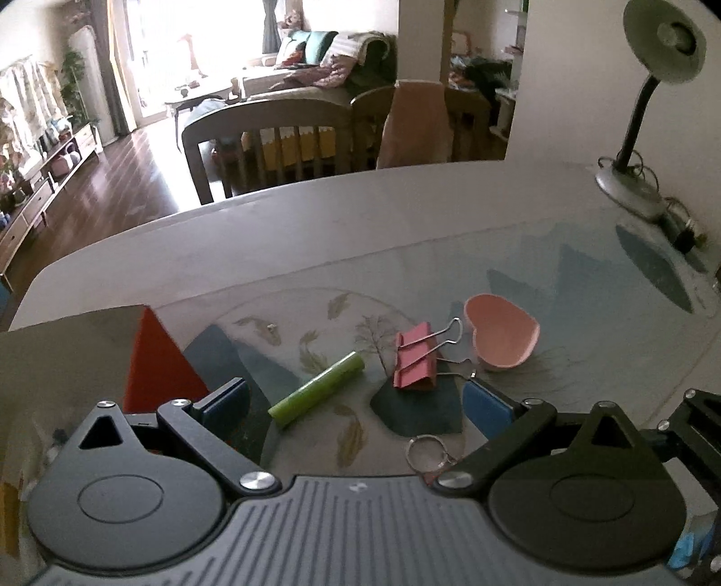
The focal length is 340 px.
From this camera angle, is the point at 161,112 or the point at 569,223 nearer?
the point at 569,223

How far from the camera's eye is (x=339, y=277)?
1.110 feet

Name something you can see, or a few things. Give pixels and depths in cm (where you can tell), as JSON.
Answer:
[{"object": "pink heart dish", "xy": [503, 336], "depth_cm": 26.7}, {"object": "green tube", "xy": [318, 390], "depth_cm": 24.1}, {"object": "table", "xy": [406, 235], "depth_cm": 38.4}, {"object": "desk lamp", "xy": [637, 116]}, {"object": "pink clip", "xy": [415, 356], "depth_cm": 25.4}]

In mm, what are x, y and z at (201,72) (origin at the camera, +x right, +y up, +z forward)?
(-2018, 2924, 3262)

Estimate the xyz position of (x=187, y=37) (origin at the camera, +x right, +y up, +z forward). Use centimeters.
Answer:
(-216.3, 333.1, 288.2)

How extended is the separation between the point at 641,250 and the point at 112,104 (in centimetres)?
502.0

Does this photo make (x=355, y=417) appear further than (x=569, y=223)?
No

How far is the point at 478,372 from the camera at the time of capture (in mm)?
263

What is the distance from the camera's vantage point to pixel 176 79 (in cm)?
324.2

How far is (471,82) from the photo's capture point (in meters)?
2.755

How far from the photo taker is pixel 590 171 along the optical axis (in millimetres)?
559

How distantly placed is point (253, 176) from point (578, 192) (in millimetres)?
1827

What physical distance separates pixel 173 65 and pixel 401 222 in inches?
183.79

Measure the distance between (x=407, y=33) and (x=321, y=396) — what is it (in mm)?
2044

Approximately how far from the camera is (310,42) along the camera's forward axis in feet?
7.894

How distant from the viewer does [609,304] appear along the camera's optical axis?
12.25 inches

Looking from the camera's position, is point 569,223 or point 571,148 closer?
point 569,223

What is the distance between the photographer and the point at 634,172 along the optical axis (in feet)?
1.657
